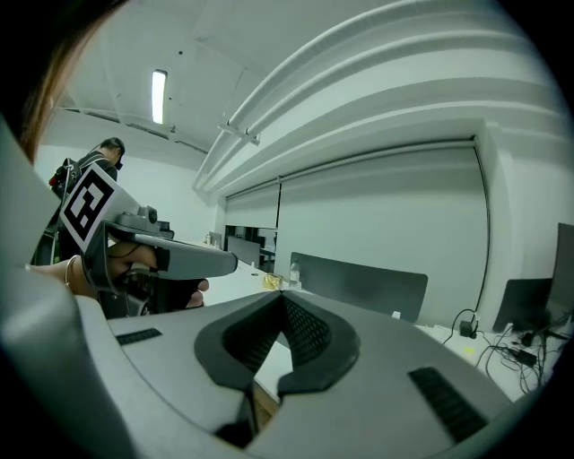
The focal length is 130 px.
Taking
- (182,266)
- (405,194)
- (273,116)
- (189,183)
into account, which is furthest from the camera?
(189,183)

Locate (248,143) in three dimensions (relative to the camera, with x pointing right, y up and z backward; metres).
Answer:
(-0.514, 1.151, -1.668)

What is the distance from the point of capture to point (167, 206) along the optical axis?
96.62 inches

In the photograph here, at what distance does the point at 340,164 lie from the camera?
1.030 m

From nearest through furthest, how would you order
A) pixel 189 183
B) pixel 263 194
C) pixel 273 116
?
pixel 273 116 < pixel 263 194 < pixel 189 183

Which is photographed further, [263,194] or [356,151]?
[263,194]

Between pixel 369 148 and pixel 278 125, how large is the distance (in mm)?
932

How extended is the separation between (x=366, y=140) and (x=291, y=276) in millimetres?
1062

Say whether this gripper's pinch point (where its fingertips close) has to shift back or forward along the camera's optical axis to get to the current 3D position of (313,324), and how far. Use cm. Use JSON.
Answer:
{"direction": "back", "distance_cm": 3.6}

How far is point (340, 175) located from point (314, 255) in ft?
2.376

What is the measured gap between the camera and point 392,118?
562mm

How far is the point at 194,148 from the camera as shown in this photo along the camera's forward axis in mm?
2887

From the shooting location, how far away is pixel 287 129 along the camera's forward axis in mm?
1110

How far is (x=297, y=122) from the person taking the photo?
1.020m

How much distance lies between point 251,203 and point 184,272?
2.033 meters

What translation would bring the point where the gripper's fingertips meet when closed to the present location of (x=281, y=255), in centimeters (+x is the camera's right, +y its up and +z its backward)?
(-4.6, -26.1, -136.7)

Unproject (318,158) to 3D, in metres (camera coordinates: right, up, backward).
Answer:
(0.288, 0.601, -1.091)

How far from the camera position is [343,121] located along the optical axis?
825 mm

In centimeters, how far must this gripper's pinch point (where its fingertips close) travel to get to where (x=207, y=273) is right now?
7.4

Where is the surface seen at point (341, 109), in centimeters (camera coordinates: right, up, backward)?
(39.5, 83.6, -74.6)

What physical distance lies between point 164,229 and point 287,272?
7.385 ft

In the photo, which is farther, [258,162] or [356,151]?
[258,162]

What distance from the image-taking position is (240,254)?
60.57 inches

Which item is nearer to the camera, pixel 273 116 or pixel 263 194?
pixel 273 116

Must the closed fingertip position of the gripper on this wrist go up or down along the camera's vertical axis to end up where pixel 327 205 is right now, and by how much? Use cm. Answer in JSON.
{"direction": "up", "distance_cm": 23.2}

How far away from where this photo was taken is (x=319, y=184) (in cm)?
119.1

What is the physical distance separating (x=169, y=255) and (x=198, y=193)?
3.639 metres
